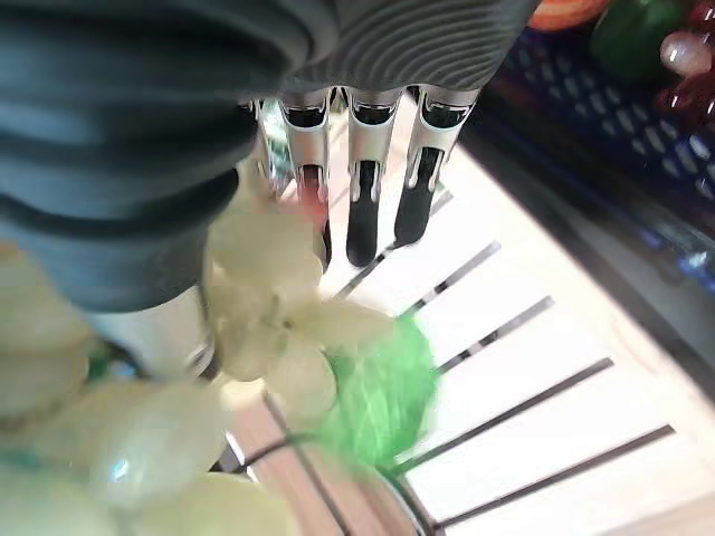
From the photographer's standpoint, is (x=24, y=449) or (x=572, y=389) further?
(x=572, y=389)

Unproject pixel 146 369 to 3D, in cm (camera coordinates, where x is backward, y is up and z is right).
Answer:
(-7.8, -1.9, -4.3)

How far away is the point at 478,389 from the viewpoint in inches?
15.59

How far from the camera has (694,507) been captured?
28.9cm

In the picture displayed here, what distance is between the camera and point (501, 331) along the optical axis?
0.376 m

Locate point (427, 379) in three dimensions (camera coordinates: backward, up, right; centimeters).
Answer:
(-13.8, -3.7, 3.4)

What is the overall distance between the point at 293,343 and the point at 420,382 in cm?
5.3

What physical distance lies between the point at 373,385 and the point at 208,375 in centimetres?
6.1

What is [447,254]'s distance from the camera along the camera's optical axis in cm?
39.7

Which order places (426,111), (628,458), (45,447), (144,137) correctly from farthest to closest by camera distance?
(628,458), (426,111), (45,447), (144,137)

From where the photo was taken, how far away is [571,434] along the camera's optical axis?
35.7 centimetres

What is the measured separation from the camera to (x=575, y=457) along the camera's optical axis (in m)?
0.359

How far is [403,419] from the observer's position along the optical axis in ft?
0.437

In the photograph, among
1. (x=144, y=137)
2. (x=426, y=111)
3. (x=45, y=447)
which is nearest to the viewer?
(x=144, y=137)

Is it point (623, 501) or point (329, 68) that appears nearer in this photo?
point (329, 68)

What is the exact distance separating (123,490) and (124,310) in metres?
0.034

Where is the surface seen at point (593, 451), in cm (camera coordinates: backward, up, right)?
(-35.0, -16.6, 25.1)

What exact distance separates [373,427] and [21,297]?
0.110 m

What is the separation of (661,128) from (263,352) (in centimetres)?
38.6

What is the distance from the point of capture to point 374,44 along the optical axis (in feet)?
0.220

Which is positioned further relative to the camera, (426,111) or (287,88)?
(426,111)

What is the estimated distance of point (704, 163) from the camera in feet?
0.936

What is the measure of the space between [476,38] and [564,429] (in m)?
0.402
